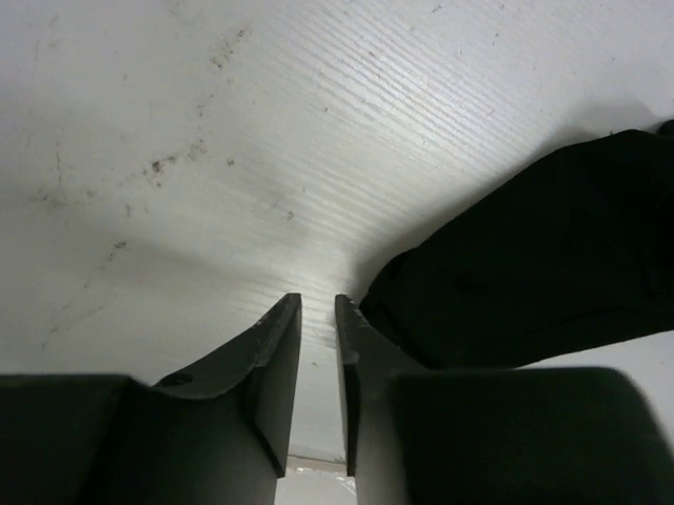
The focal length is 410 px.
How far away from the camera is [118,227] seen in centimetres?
15.5

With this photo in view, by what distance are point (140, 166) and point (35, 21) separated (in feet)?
0.17

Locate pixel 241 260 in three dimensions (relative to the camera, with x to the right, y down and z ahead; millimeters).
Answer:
(-37, 1, 172)

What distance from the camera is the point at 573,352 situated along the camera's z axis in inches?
9.48

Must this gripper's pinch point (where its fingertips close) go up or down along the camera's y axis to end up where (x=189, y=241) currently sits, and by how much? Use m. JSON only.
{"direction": "up", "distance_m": 0.023}

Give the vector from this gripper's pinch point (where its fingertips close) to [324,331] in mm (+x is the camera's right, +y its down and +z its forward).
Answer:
(3, 18, 44)

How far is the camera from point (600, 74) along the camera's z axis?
189mm

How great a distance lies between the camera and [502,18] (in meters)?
0.17

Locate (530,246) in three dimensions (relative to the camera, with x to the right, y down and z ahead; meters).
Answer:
(0.099, -0.006, 0.201)

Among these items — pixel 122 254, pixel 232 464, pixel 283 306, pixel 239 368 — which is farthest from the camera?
pixel 122 254

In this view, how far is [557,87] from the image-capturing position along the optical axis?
18.5cm

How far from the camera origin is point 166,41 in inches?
5.50

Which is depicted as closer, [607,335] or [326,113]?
[326,113]

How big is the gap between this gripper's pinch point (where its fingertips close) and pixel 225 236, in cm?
4.8

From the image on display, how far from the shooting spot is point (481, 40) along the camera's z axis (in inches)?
6.64

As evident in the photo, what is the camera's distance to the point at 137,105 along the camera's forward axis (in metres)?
0.14

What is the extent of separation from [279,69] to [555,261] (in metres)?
0.16

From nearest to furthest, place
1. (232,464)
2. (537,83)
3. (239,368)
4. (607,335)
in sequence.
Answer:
1. (232,464)
2. (239,368)
3. (537,83)
4. (607,335)

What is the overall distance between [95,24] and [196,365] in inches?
4.75

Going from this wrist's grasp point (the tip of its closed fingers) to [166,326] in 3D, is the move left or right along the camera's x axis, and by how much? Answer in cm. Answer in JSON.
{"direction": "left", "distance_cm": 6.4}

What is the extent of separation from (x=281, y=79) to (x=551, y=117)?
0.414 ft

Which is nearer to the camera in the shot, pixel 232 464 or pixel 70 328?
pixel 232 464

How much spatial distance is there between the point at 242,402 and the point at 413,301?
150 mm

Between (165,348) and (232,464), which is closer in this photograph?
(232,464)

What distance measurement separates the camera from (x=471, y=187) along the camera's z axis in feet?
0.62

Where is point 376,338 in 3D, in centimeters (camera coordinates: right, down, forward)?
(1.1, 1.9, 9.9)

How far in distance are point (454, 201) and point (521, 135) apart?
4.3cm
